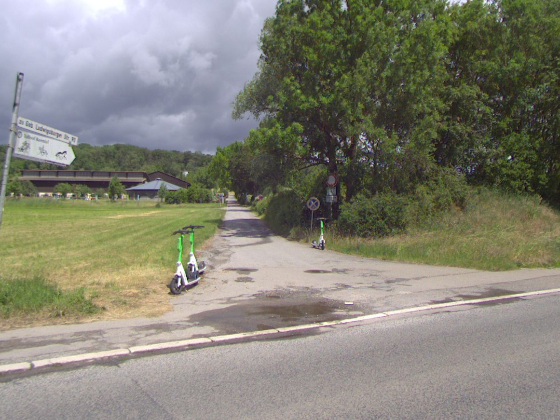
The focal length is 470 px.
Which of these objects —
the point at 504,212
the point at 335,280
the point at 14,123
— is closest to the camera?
the point at 14,123

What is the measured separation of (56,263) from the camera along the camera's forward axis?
37.6 feet

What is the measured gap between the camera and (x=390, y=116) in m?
19.4

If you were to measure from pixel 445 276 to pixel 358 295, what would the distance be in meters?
3.25

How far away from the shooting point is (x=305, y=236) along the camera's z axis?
68.8ft

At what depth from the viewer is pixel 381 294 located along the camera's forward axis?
8.82 metres

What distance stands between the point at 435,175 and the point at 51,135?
1556cm

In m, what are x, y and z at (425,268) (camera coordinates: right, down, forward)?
(3.57, 1.38, 11.97)

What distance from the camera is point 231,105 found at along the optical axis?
3318 cm

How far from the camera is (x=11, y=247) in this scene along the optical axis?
1499cm

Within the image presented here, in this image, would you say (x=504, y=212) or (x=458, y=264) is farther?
(x=504, y=212)

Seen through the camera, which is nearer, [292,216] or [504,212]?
[504,212]

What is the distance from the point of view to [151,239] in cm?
1900

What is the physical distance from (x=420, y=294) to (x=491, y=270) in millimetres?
4147

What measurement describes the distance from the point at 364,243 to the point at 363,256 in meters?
2.01

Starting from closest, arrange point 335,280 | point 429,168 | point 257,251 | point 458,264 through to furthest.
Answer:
1. point 335,280
2. point 458,264
3. point 257,251
4. point 429,168

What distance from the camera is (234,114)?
3267 centimetres

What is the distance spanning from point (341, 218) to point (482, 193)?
222 inches

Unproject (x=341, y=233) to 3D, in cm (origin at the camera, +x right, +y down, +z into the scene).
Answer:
(238, 87, 1873)

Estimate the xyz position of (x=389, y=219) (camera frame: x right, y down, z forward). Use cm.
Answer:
(396, 31, 1754)

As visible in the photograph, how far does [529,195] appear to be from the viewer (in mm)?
20209

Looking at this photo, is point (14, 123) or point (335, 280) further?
point (335, 280)

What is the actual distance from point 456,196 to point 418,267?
818 centimetres
